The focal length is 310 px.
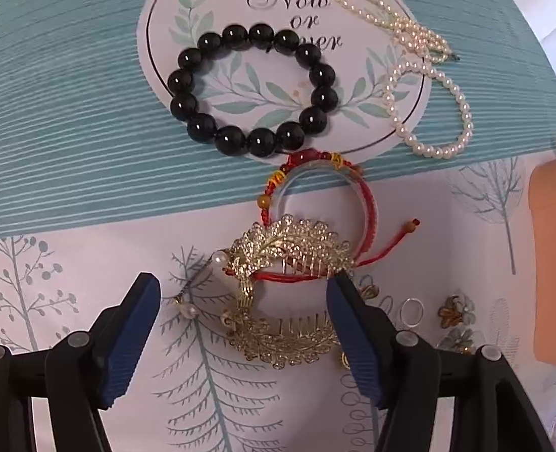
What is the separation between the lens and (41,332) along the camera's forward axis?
128 millimetres

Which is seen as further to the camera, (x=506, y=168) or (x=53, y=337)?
(x=506, y=168)

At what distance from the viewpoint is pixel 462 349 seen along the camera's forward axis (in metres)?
0.17

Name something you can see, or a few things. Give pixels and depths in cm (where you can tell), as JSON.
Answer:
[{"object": "small silver ring", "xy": [412, 312]}, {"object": "tree-printed tablecloth", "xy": [51, 188], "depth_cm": 13.7}, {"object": "red cord bracelet", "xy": [321, 198]}, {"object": "black bead bracelet", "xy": [253, 90]}, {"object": "bunched pearl strand", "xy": [399, 21]}, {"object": "pearl bracelet", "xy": [430, 107]}]

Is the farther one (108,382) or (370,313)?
(370,313)

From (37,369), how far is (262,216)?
11.7 centimetres

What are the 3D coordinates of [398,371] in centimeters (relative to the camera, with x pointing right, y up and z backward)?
(3.2, -3.9, -7.1)

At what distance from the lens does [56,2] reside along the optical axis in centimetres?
14.3

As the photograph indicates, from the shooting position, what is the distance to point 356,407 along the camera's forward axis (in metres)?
0.15

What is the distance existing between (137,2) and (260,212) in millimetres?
166

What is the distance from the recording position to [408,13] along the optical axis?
7.38 inches

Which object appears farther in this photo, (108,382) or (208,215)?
(208,215)

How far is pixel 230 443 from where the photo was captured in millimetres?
140

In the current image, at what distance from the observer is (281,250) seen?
0.15 metres

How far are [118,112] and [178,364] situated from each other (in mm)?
139

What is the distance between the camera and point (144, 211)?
0.14 meters

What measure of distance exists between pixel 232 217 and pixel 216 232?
11 mm

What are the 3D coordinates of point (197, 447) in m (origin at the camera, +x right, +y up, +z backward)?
(-0.040, -0.126, -0.137)
